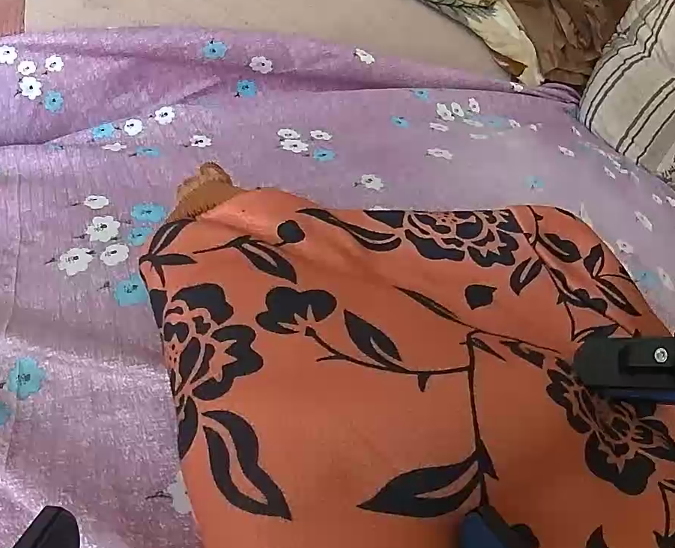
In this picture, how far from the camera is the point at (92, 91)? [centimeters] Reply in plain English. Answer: The point at (92, 91) sits about 42.1 cm away.
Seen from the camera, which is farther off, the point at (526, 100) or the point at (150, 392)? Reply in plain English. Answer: I'd go with the point at (526, 100).
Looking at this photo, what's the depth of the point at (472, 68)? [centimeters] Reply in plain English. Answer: About 59.8 cm.
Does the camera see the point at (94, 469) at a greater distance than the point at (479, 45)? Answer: nope
